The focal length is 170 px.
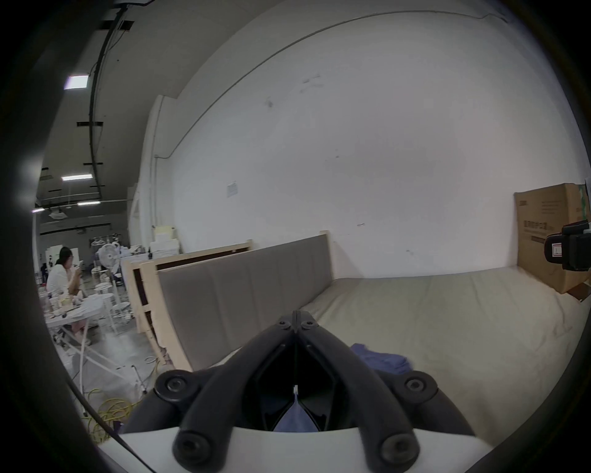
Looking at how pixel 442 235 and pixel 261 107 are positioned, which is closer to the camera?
pixel 442 235

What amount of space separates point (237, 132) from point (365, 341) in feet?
7.72

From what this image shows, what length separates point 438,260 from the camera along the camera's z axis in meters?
0.91

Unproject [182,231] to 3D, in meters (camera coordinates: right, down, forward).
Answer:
(-2.268, -0.120, 3.005)

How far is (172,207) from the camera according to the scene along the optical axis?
328.9 cm

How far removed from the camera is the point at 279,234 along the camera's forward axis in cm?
162.7

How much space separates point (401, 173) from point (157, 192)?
453.7 centimetres

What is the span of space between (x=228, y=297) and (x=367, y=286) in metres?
0.85

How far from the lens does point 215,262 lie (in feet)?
1.77

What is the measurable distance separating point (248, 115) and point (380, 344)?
2.37m

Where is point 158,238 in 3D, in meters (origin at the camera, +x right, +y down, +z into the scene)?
(-2.649, 0.026, 2.696)

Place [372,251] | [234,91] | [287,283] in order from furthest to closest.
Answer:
1. [234,91]
2. [372,251]
3. [287,283]

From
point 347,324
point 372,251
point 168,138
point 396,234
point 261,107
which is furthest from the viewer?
point 168,138

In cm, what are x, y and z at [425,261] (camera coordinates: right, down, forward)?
(88.4, 16.9, 97.0)

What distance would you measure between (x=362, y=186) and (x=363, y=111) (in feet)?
2.04

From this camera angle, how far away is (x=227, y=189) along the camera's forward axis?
2.01 metres

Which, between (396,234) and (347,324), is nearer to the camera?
(347,324)

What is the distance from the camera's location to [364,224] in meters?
1.20

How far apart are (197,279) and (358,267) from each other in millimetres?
1108

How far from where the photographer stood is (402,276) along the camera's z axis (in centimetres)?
107.9

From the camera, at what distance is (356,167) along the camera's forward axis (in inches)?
46.23

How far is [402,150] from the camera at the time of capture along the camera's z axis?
0.97 metres

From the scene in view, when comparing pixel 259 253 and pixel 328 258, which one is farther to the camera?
pixel 328 258
